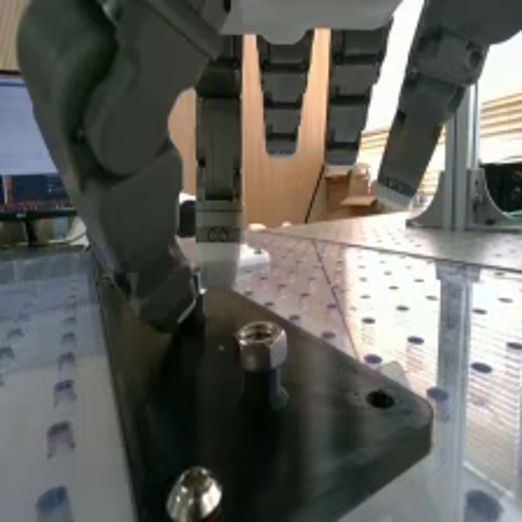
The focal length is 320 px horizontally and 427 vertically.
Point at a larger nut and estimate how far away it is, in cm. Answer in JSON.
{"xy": [264, 346], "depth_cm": 7.7}
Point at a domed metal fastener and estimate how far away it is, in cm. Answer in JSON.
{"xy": [196, 495], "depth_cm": 5.5}
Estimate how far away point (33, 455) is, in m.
0.08
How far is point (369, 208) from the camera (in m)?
3.04
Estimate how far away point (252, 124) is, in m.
2.97
